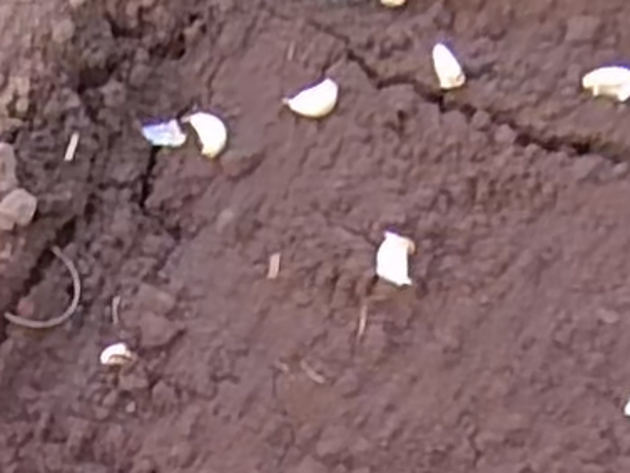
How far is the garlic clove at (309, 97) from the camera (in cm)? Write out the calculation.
Opposite edges: (290, 109), (338, 85)
True size ≈ 3.5 cm
Apparent size = √((338 − 290)² + (109 − 85)²) = 54 px
Focal length ≈ 1040 px
Depth = focal length × true size / apparent size = 1040 × 3.5 / 54 = 67.4 cm
